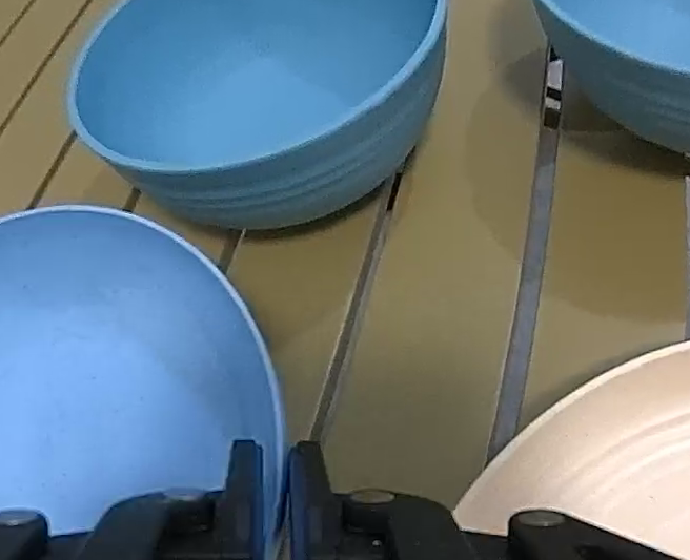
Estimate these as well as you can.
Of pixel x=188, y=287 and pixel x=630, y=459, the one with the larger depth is pixel x=630, y=459.
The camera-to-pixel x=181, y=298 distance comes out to 18.1 cm.
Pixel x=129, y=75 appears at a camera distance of 31.5 cm.
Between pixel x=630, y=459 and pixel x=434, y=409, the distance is 6.8 cm.
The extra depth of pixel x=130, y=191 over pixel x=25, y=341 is 15.3 cm.
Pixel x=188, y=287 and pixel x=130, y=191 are 18.9 cm apart.
